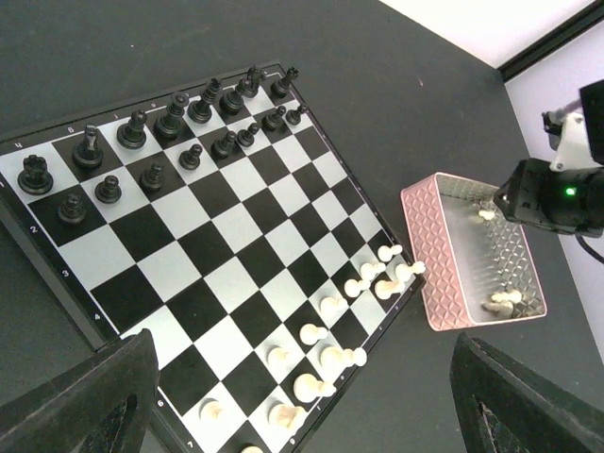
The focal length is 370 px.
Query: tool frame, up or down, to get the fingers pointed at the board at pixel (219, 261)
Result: down
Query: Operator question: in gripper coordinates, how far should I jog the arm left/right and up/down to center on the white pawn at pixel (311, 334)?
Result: right by 0.003 m, then down by 0.126 m
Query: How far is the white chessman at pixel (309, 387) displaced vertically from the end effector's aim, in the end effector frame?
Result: down by 0.148 m
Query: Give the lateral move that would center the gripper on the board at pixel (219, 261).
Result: left by 0.065 m
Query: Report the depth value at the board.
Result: approximately 0.273 m
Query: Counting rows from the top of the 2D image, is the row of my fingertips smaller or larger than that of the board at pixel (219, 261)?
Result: larger
